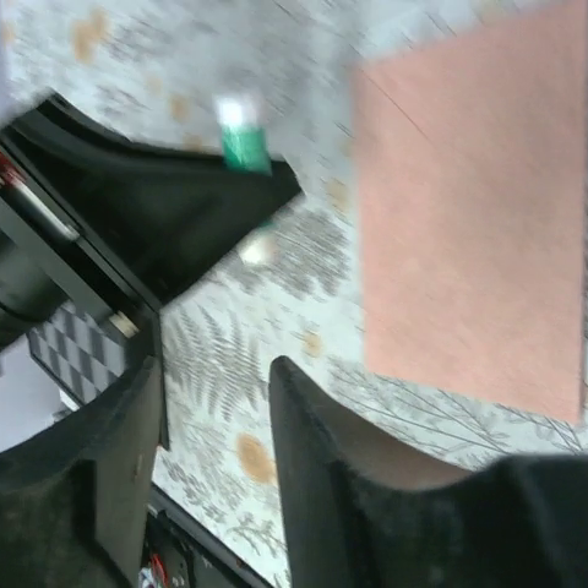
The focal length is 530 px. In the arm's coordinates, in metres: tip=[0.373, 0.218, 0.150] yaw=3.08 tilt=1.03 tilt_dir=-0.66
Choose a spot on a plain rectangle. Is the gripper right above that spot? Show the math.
Plain rectangle: pixel (477, 208)
Where the gripper would land: (491, 267)
Gap right in the image: about -0.011 m
Gap up in the image: about 0.024 m
Image right, in the arm's axes = (cos(yaw), sin(yaw)) = (cos(3.08), sin(3.08)) = (-0.998, 0.062)
Image up, in the arm's axes = (-sin(yaw), cos(yaw)) = (-0.062, -0.998)
Move = gap right * image right + gap up * image up = -0.011 * (-0.998, 0.062) + 0.024 * (-0.062, -0.998) = (0.009, -0.025) m
New position = tip + move = (0.373, 0.218) + (0.009, -0.025) = (0.382, 0.193) m
Length of the move = sqrt(0.009^2 + (-0.025)^2) = 0.027 m
Lined up (within 0.02 m)? 0.027 >= 0.02, so no
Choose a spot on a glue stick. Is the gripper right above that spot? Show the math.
Glue stick: pixel (244, 137)
Where the gripper would land: (491, 267)
Gap right in the image: about -0.072 m
Gap up in the image: about 0.055 m
Image right, in the arm's axes = (cos(yaw), sin(yaw)) = (cos(3.08), sin(3.08)) = (-0.998, 0.062)
Image up, in the arm's axes = (-sin(yaw), cos(yaw)) = (-0.062, -0.998)
Move = gap right * image right + gap up * image up = -0.072 * (-0.998, 0.062) + 0.055 * (-0.062, -0.998) = (0.068, -0.059) m
New position = tip + move = (0.373, 0.218) + (0.068, -0.059) = (0.441, 0.159) m
Length of the move = sqrt(0.068^2 + (-0.059)^2) = 0.090 m
Lined up (within 0.02 m)? 0.090 >= 0.02, so no
